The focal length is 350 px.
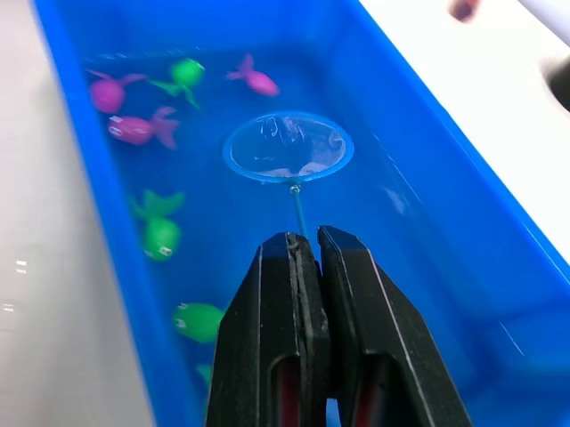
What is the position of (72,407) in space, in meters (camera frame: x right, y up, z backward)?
(-0.092, -0.085, -0.148)

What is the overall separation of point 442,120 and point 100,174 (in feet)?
0.598

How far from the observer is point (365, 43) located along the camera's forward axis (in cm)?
23.3

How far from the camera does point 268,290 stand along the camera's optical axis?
6.5cm

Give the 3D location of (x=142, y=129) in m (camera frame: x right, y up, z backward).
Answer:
(-0.084, 0.048, -0.205)

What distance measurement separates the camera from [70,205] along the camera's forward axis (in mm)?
189

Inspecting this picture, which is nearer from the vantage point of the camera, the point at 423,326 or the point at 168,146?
the point at 423,326

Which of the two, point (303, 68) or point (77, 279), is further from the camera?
point (303, 68)

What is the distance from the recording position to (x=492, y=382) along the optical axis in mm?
185

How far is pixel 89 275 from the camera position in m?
0.176

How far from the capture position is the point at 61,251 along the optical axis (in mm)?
180

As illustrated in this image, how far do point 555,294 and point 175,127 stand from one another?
0.741 ft

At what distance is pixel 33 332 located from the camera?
6.31 inches

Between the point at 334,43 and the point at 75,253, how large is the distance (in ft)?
0.727

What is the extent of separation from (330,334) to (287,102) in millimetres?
213

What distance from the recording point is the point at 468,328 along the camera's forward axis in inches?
7.88

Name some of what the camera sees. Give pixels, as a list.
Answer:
- net (287, 148)

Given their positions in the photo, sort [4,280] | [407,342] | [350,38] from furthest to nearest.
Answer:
[350,38]
[4,280]
[407,342]
